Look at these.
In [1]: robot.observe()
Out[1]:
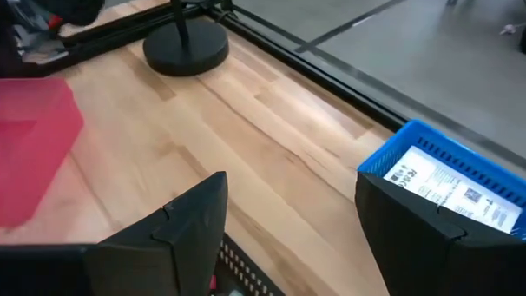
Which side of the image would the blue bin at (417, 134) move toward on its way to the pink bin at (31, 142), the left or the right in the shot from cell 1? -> Left.
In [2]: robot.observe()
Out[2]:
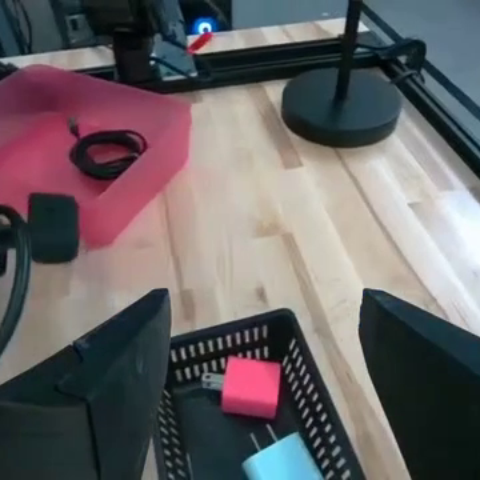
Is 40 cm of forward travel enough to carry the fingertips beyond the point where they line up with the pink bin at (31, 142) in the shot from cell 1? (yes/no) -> Yes.
